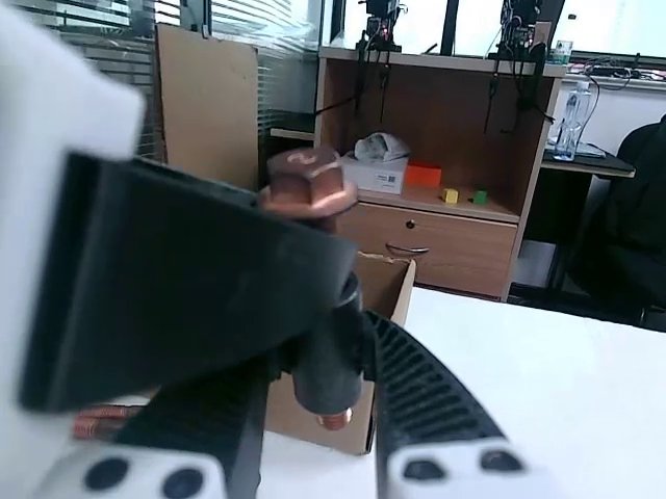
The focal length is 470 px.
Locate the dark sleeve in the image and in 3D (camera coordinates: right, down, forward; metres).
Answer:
(330, 364), at (-0.003, 0.030, 0.123)

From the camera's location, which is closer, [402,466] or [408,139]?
[402,466]

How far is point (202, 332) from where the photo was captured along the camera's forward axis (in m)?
0.072

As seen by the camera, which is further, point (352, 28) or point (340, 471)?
point (352, 28)

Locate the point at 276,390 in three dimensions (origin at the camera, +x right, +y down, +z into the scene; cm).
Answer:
(-3.5, 7.4, 24.7)

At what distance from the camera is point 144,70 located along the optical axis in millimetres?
1140

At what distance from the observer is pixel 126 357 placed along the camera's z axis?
0.064 metres

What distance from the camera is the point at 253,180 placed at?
1.691 m

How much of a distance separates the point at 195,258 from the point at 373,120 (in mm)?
1452

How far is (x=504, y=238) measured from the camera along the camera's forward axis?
3.831 ft

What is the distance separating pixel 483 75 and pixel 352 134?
0.415m

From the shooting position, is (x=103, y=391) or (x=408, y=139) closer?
(x=103, y=391)

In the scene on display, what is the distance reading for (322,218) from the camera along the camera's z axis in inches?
3.78

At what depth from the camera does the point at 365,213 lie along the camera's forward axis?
1232mm

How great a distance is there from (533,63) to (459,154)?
432 millimetres

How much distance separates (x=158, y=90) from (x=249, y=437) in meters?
1.203

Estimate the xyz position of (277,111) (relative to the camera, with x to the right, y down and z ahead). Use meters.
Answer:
(-0.266, -0.561, 1.907)

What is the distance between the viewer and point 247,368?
105 millimetres
